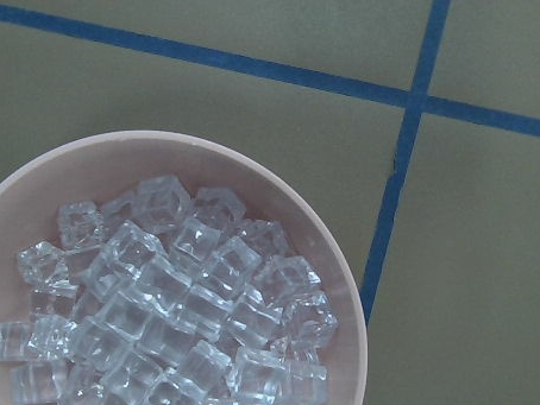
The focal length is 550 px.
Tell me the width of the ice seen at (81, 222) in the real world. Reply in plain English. In reality, the ice seen at (81, 222) is 2.3 cm wide.
